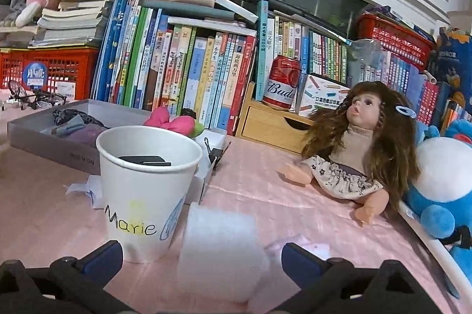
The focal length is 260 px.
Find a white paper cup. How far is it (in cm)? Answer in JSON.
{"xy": [142, 197], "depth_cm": 15.9}
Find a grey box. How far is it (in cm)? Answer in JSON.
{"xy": [24, 135], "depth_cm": 29.0}
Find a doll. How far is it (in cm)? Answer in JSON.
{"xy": [359, 153], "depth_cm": 37.6}
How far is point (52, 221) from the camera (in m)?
0.207
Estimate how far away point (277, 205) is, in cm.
32.8
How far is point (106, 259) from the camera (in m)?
0.105
